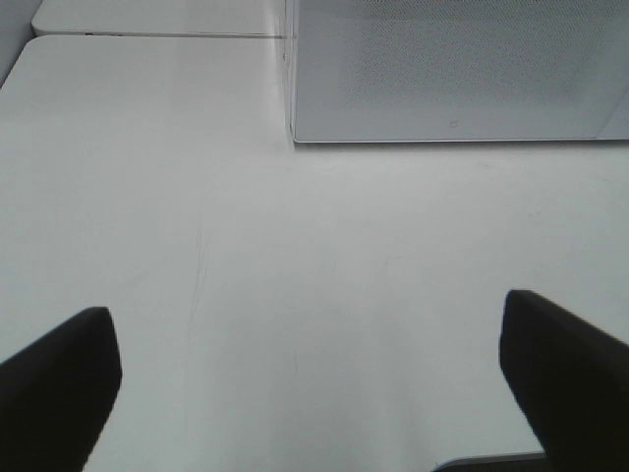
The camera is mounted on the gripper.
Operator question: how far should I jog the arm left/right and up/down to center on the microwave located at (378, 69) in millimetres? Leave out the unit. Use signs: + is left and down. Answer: (-74, -35)
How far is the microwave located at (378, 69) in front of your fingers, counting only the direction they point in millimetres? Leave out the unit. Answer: 415
